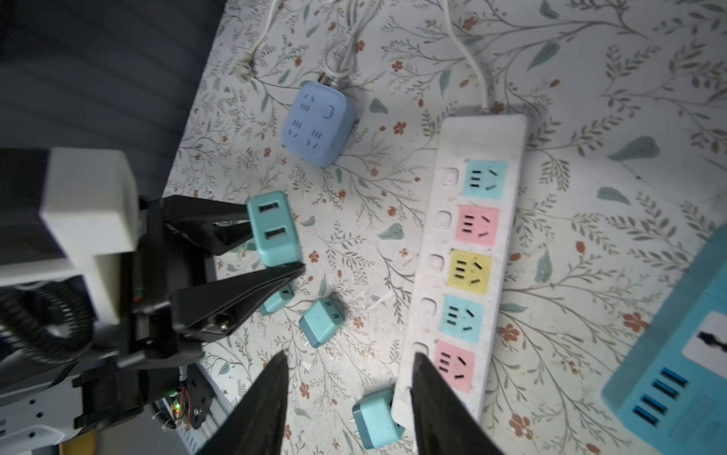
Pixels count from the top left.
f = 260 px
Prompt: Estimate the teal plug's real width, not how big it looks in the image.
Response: My estimate is 2.6 centimeters.

